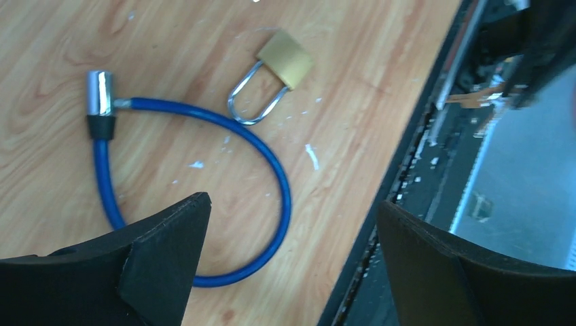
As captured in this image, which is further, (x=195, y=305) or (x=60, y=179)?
(x=195, y=305)

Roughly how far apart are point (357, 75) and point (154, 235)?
1.167 feet

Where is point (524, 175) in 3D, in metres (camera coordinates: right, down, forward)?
(0.427, 0.018, 0.536)

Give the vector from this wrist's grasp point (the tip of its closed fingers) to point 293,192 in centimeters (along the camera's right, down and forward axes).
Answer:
(0.1, 1.4, 20.8)

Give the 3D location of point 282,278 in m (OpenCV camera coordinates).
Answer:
(-0.013, 0.137, 0.355)

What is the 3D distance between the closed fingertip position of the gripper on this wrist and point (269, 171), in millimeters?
199

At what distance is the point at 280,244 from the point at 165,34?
0.259m

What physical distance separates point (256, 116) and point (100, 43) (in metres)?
0.166

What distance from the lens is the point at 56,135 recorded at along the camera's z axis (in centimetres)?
26.5

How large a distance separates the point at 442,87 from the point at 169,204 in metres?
0.424

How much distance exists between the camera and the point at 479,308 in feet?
0.216

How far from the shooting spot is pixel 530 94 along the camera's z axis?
13.5 cm

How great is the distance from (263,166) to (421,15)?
0.334 m

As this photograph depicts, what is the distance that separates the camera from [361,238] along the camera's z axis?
0.404 meters

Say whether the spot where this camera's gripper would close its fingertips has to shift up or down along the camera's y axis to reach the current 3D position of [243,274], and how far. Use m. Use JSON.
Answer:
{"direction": "down", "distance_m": 0.102}

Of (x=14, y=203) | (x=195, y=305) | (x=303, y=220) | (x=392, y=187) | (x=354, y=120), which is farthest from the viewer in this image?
(x=392, y=187)

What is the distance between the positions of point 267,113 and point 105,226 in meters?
0.201

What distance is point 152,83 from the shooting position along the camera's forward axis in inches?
11.64

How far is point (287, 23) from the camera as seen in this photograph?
1.153ft

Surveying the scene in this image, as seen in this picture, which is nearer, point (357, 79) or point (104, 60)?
point (104, 60)

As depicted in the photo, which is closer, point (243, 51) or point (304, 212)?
point (243, 51)

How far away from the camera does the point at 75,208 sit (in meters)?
0.271

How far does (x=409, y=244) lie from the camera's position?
0.105m

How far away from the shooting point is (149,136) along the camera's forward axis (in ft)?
0.969

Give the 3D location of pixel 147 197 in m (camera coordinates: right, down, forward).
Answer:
(-0.148, 0.032, 0.295)

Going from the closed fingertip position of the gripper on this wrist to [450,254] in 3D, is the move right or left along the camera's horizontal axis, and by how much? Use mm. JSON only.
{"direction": "right", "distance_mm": 44}

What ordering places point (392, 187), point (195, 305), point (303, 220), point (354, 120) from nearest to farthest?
1. point (195, 305)
2. point (303, 220)
3. point (354, 120)
4. point (392, 187)
